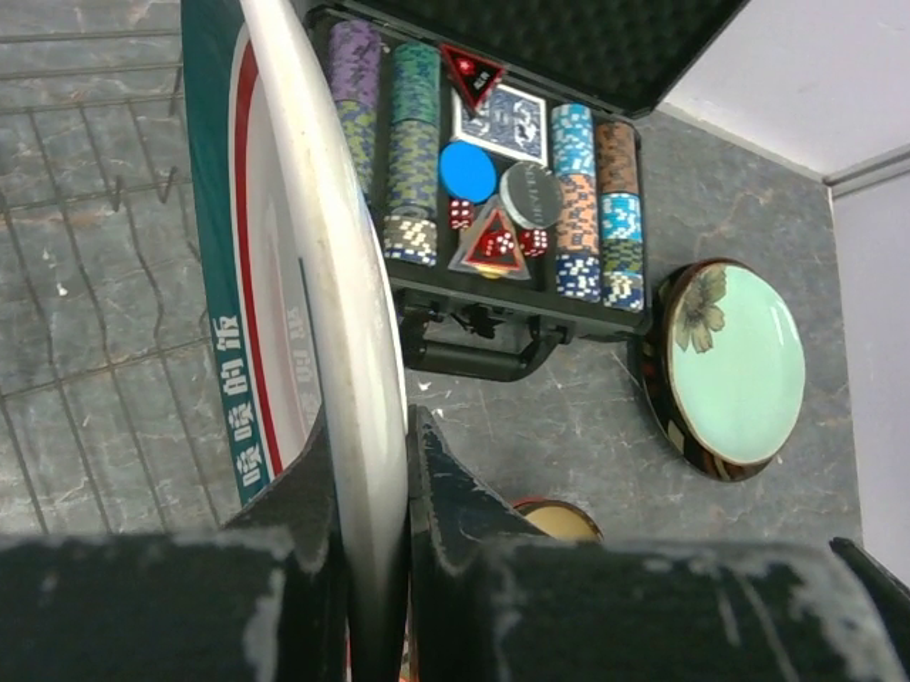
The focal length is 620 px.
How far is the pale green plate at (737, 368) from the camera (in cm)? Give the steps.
Physical size ≈ 19.6 cm
Edges: (735, 264), (735, 463)
Size in pixels = 463 − 264 = 199 px
Distance = focal length × physical size / size in pixels = 620 × 19.6 / 199 = 61.1 cm
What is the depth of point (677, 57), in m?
0.547
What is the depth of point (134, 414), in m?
0.398
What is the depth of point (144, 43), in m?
0.442
